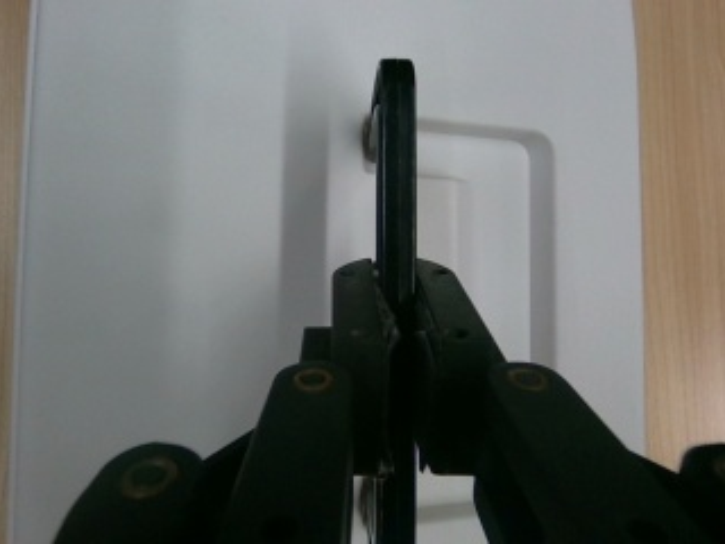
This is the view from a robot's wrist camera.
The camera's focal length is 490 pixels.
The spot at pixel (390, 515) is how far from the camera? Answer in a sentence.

The spot at pixel (390, 515) sits about 0.093 m away.

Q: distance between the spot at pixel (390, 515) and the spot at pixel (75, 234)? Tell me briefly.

Roughly 0.117 m.

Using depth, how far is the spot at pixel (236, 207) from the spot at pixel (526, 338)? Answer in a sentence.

The distance is about 0.125 m.

